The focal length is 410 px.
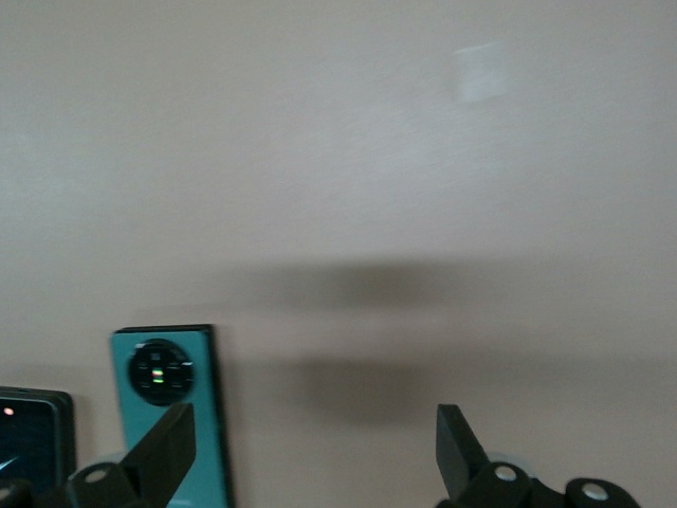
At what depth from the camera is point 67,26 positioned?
25.9 cm

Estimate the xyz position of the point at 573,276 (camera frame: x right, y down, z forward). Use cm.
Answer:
(13.8, 1.1, 24.2)

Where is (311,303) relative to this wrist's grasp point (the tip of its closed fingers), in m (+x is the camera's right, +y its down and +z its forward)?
(-0.009, -0.034, 0.100)

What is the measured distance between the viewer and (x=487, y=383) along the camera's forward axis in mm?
257

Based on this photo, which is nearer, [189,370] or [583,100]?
[583,100]

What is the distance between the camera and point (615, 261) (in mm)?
238

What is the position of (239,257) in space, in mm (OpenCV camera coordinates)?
(-66, -1, 266)

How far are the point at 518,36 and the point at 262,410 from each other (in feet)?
0.92

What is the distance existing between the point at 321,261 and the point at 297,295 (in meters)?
0.03

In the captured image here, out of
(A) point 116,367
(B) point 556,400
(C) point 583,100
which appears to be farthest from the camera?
(A) point 116,367

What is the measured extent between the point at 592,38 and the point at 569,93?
0.100 ft

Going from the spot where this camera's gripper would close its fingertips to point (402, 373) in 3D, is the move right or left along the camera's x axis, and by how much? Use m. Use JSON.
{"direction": "right", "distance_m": 0.049}

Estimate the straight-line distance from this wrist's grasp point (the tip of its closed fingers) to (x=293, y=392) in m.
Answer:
0.12

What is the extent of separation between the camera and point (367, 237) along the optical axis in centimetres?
25.4

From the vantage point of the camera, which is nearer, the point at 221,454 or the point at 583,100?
the point at 583,100

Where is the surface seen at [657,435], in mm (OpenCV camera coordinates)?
(192, 108, 248)

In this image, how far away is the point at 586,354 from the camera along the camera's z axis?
0.811ft

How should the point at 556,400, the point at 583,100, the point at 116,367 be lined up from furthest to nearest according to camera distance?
1. the point at 116,367
2. the point at 556,400
3. the point at 583,100

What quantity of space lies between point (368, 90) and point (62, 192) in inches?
8.43

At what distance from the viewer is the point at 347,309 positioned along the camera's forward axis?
262 millimetres

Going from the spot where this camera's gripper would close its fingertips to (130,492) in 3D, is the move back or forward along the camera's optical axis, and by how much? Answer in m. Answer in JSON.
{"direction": "back", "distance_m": 0.068}

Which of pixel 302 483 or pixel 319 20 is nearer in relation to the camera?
pixel 319 20

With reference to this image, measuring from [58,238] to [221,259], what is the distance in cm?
11.8

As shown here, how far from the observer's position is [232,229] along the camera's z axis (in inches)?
10.40

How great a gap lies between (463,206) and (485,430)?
0.14m

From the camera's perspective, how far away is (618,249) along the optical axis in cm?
23.7

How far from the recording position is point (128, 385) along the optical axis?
274 millimetres
